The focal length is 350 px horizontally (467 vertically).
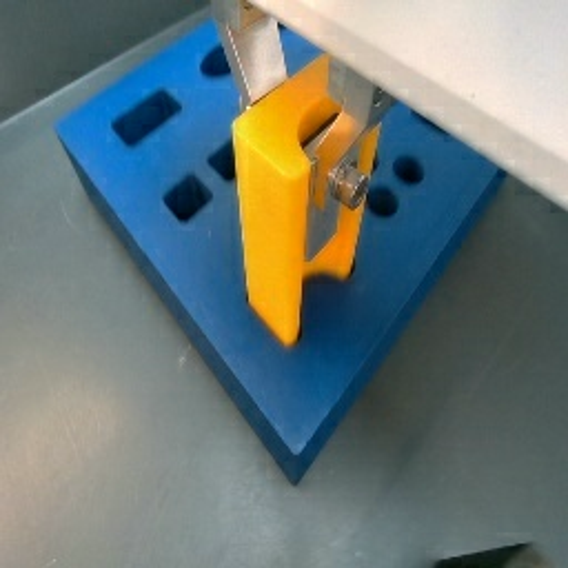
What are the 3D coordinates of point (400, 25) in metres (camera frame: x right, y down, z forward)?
(0.024, -0.038, 0.067)

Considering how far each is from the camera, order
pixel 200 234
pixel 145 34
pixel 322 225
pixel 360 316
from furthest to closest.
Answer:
pixel 145 34 > pixel 200 234 > pixel 360 316 > pixel 322 225

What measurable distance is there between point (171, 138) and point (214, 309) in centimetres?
10.0

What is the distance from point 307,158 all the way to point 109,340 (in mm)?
166

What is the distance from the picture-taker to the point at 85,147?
214 millimetres

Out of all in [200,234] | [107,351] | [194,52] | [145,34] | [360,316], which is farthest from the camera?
[145,34]

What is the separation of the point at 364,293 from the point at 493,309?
0.347ft

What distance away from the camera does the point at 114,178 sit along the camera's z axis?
0.202 meters

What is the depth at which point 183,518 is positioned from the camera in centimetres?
17.1

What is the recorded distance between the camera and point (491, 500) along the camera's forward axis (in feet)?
0.558

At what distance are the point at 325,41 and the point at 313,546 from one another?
0.528 feet

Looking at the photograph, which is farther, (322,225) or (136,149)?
(136,149)

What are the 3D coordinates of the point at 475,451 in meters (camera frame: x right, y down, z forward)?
(0.104, 0.066, 0.180)

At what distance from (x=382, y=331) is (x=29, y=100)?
0.355 metres

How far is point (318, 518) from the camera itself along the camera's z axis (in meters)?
0.169

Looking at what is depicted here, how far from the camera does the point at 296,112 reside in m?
0.114

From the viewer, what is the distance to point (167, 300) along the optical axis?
202mm

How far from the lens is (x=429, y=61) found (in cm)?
6.5

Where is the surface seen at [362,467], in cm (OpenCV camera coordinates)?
(4.4, 7.1, 17.9)

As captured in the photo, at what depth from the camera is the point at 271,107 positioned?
11.5 cm

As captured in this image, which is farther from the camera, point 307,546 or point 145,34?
point 145,34

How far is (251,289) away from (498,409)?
0.145 metres

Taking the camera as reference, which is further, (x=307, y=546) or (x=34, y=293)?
(x=34, y=293)
